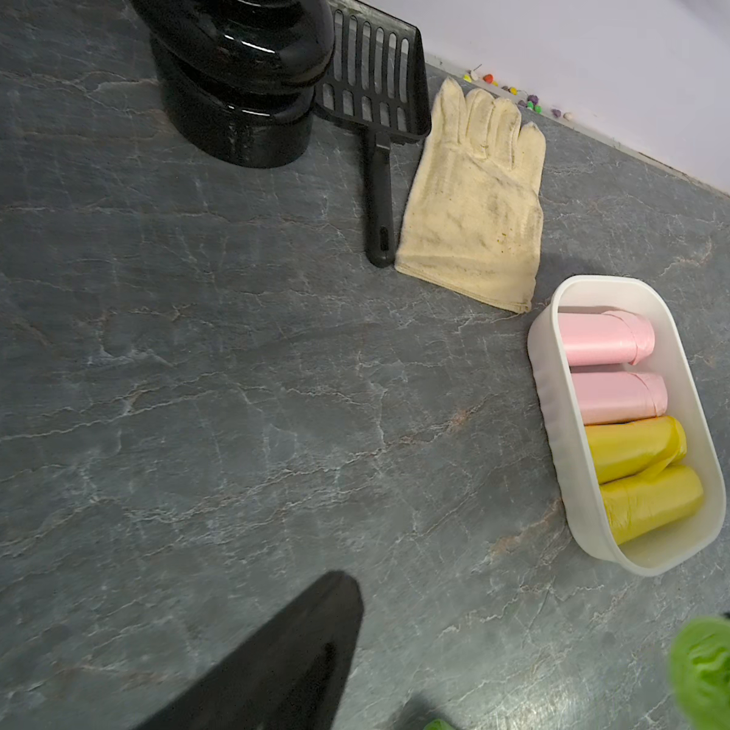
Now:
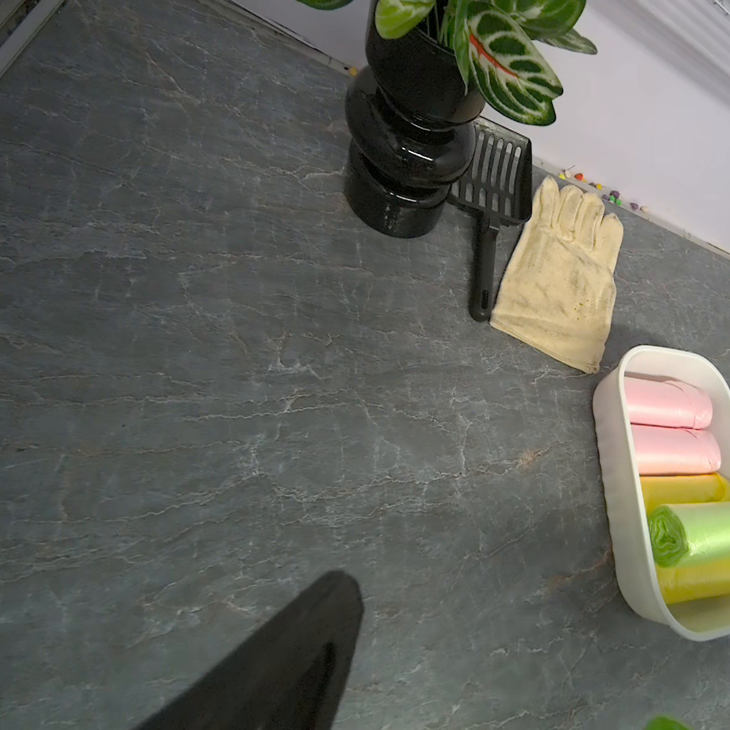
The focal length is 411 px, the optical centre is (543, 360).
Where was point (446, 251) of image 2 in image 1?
[326, 181]
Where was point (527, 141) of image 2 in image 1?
[415, 31]
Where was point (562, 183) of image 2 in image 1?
[467, 87]
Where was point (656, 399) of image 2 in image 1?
[594, 333]
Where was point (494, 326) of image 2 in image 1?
[401, 270]
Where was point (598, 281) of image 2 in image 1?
[522, 205]
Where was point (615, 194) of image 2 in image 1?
[533, 99]
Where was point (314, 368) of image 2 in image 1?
[159, 352]
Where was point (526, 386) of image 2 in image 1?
[449, 337]
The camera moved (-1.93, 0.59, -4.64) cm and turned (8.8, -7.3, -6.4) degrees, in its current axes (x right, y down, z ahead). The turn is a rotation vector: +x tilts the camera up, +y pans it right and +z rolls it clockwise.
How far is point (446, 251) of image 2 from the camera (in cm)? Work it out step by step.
In image 1: (326, 181)
Lens distortion: small, but non-square pixels can throw off triangulation
Estimated depth ~ 42.0 cm
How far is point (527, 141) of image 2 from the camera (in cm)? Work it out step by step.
In image 1: (415, 31)
Lens distortion: small, but non-square pixels can throw off triangulation
Estimated depth ~ 48.8 cm
